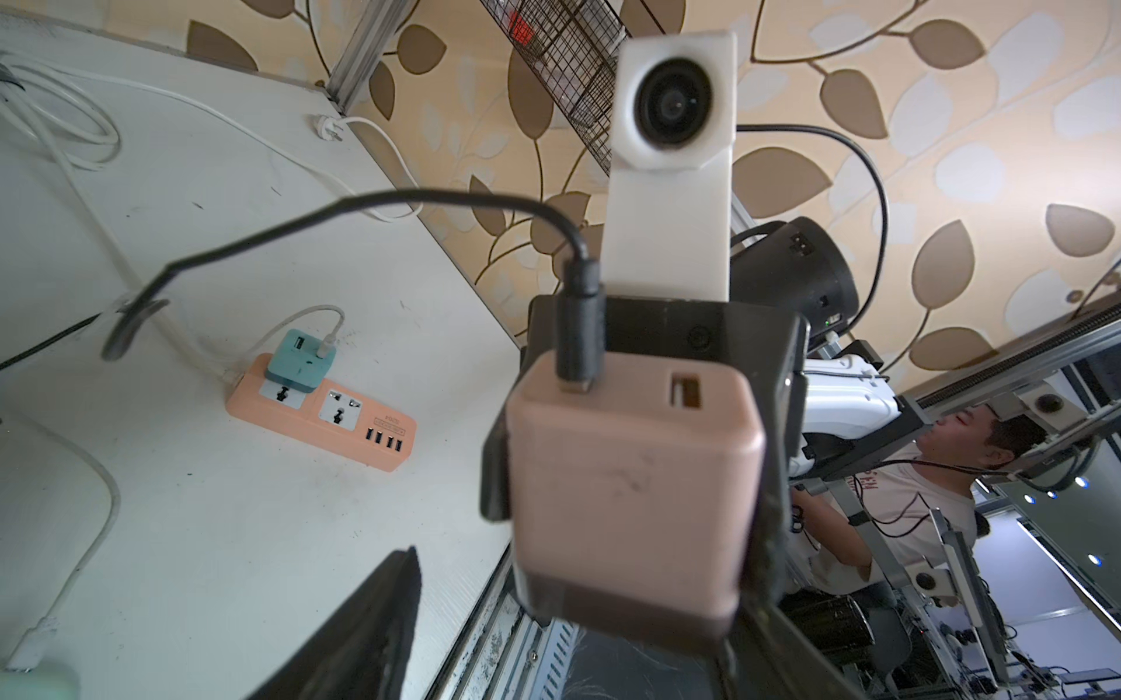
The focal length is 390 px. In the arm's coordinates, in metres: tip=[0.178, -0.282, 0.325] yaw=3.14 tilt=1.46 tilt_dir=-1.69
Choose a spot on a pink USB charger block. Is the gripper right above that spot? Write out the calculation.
Pink USB charger block: pixel (632, 485)
Where the gripper would land: (558, 570)
Gap right in the image ≈ -0.021 m, after correcting for the viewing angle (in raw pixels, the point is right of the landing spot)
Gap up in the image ≈ -0.007 m, after correcting for the viewing angle (in raw pixels, the point is above the landing spot)
Image right, in the arm's axes = (cos(yaw), sin(yaw)) = (cos(3.14), sin(3.14)) = (-1.000, 0.002)
Image up, in the arm's axes = (-sin(yaw), cos(yaw)) = (-0.002, -1.000)
Move = gap right · image right + gap up · image up = -0.021 · (-1.000, 0.002) + (-0.007) · (-0.002, -1.000) = (0.021, 0.007) m
Goal = tip + move = (0.178, -0.282) + (0.021, 0.007) = (0.199, -0.275) m
Length of the move = √(0.021² + 0.007²) = 0.022 m
Lined up (within 0.02 m)? 0.022 ≥ 0.02, so no
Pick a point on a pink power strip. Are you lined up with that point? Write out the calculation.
Pink power strip: pixel (322, 419)
Where the gripper would land: (558, 570)
Gap right in the image ≈ -0.038 m
Gap up in the image ≈ 0.209 m
Image right, in the arm's axes = (cos(yaw), sin(yaw)) = (cos(3.14), sin(3.14)) = (-1.000, 0.002)
Image up, in the arm's axes = (-sin(yaw), cos(yaw)) = (-0.002, -1.000)
Move = gap right · image right + gap up · image up = -0.038 · (-1.000, 0.002) + 0.209 · (-0.002, -1.000) = (0.038, -0.209) m
Goal = tip + move = (0.178, -0.282) + (0.038, -0.209) = (0.216, -0.491) m
Length of the move = √(0.038² + (-0.209)²) = 0.212 m
Lined up (within 0.02 m)? 0.212 ≥ 0.02, so no
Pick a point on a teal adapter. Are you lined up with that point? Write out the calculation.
Teal adapter: pixel (302, 363)
Where the gripper would land: (558, 570)
Gap right in the image ≈ -0.078 m
Gap up in the image ≈ 0.215 m
Image right, in the arm's axes = (cos(yaw), sin(yaw)) = (cos(3.14), sin(3.14)) = (-1.000, 0.002)
Image up, in the arm's axes = (-sin(yaw), cos(yaw)) = (-0.002, -1.000)
Move = gap right · image right + gap up · image up = -0.078 · (-1.000, 0.002) + 0.215 · (-0.002, -1.000) = (0.078, -0.215) m
Goal = tip + move = (0.178, -0.282) + (0.078, -0.215) = (0.256, -0.497) m
Length of the move = √(0.078² + (-0.215)²) = 0.229 m
Lined up (within 0.02 m)? 0.229 ≥ 0.02, so no
